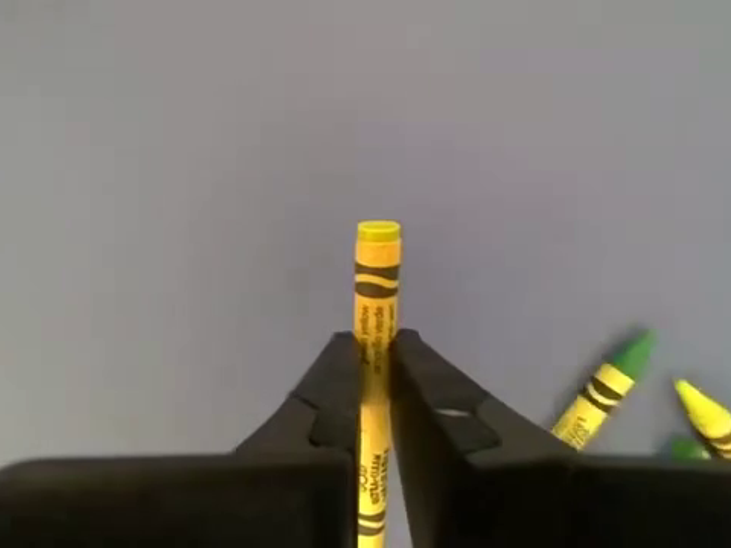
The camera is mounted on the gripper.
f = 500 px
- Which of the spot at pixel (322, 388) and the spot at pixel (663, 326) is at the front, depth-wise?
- The spot at pixel (322, 388).
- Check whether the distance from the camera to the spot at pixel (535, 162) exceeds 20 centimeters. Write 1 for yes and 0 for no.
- 0
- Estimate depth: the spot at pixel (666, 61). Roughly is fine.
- 12 centimeters.
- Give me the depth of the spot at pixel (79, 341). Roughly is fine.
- 13 centimeters.
